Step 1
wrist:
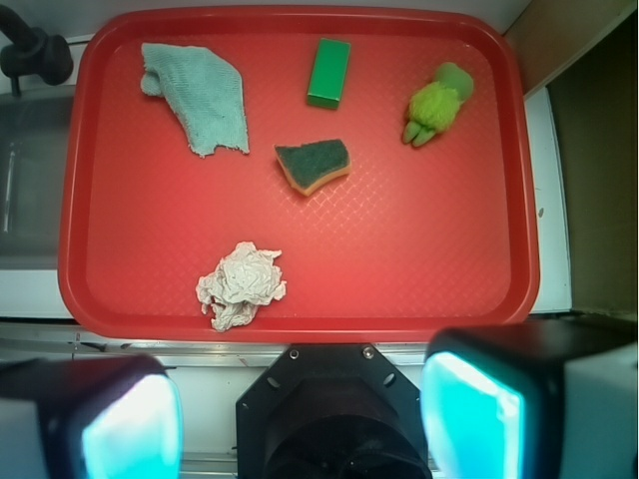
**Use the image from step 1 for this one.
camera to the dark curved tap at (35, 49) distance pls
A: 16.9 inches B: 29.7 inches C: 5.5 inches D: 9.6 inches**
D

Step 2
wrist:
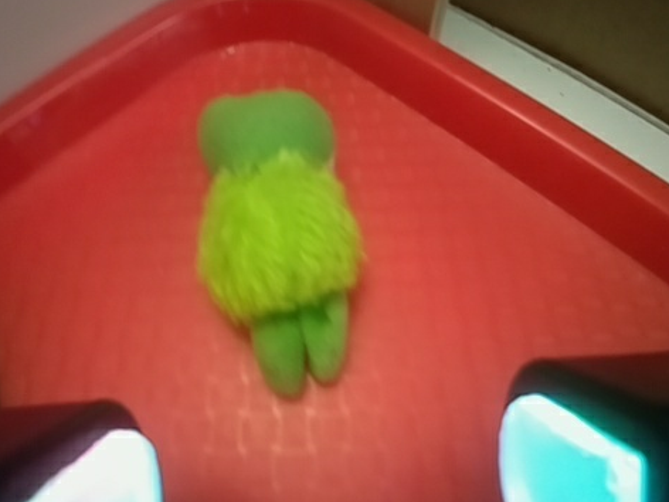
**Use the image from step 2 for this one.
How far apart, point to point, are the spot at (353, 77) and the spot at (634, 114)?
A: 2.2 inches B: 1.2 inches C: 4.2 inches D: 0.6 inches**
C

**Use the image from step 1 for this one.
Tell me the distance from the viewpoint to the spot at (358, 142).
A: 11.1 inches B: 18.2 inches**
A

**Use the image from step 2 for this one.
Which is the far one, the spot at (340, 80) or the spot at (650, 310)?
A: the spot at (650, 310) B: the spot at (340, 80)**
B

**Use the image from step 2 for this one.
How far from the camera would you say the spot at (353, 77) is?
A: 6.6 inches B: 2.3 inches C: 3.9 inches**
A

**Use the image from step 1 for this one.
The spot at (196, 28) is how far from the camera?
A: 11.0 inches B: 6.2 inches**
A

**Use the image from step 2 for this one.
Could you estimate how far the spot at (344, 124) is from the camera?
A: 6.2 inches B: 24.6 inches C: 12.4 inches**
A

